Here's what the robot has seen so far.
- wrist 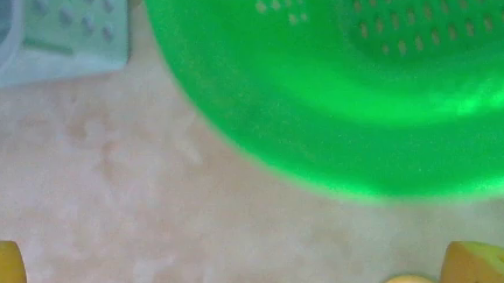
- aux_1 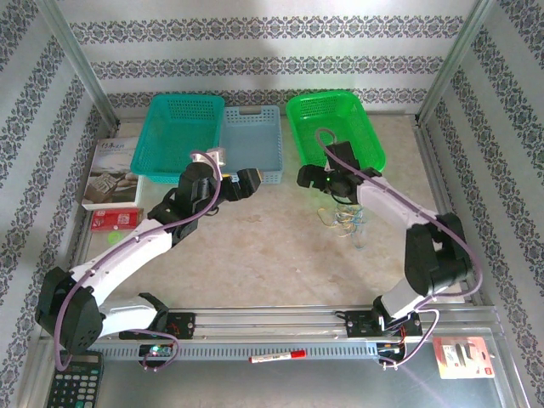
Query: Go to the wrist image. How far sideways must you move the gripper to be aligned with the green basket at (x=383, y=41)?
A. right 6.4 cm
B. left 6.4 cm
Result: A
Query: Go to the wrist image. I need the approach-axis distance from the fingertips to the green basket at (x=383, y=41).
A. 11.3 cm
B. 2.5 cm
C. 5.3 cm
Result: A
